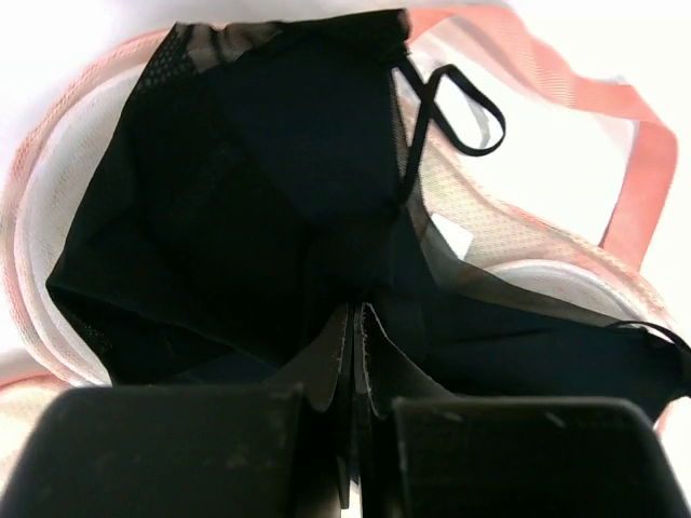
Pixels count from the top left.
Give me the depth of the point at [658, 40].
=> Maybe 18.9 cm.
In this photo, does the point at [275, 312] lie less than 7 cm from the point the shot was taken from? (Y/N)
=> N.
how far the point at [34, 68] from the point at [448, 269]
=> About 18.1 cm apart.
Can you tell if the point at [34, 68] is closer to the camera than the point at [667, 162]? (Y/N)
=> Y.
Report the depth value at the point at [448, 269].
=> I'd say 18.1 cm.
Verify: the point at [414, 438] has smaller depth from the camera than the point at [560, 25]. (Y/N)
=> Y.
how far between the point at [414, 438] and the point at [275, 312]
=> It's about 12.3 cm.
